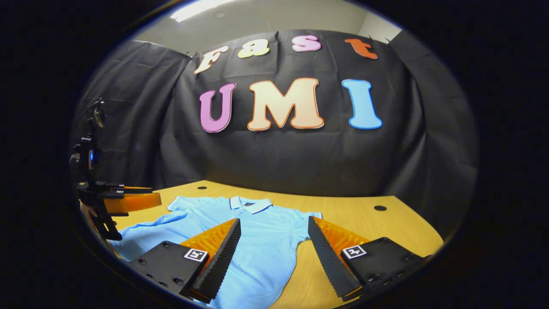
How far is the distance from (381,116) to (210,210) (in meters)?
0.834

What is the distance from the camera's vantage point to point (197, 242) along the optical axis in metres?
0.078

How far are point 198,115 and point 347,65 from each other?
0.963 meters

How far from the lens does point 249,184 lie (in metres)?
0.711

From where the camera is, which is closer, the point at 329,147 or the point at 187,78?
the point at 329,147

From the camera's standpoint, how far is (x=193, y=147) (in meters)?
0.778

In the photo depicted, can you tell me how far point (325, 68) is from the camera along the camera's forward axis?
0.539 meters

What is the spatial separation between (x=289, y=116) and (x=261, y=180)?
0.383 meters

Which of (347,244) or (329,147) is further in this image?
(329,147)

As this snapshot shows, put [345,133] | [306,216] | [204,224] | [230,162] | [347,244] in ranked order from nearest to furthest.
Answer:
[347,244]
[204,224]
[306,216]
[345,133]
[230,162]

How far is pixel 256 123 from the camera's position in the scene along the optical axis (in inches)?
25.53

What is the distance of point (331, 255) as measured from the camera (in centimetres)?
6.7

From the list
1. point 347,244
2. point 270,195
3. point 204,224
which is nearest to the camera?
point 347,244

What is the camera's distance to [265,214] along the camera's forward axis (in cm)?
41.2

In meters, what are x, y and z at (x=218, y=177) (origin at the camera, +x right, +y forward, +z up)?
(-0.342, 0.767, -0.131)

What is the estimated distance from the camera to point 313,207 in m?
0.468

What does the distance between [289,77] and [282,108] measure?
8.46 inches

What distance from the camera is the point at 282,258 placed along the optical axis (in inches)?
8.31

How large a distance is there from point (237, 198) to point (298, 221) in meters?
0.260

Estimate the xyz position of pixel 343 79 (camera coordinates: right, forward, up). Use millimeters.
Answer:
(341, 514, 443)

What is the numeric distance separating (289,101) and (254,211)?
0.550 meters

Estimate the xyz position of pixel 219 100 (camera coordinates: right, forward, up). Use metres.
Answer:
(-0.329, 0.699, 0.388)

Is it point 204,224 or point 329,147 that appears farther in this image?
point 329,147
